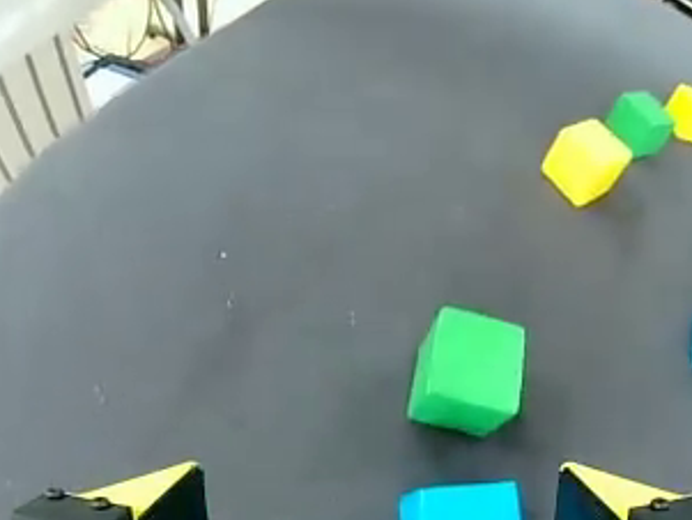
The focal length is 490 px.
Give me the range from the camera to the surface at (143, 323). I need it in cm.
Looks like 17.0 cm.

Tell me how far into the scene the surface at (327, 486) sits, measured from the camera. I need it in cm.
Looks like 14.4 cm.

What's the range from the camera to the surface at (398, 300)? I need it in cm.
The camera is 18.6 cm from the surface at (398, 300).

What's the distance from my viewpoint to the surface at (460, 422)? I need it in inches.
The camera is 5.8 in from the surface at (460, 422).

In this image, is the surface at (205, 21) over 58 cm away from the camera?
yes

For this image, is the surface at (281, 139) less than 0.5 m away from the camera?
yes

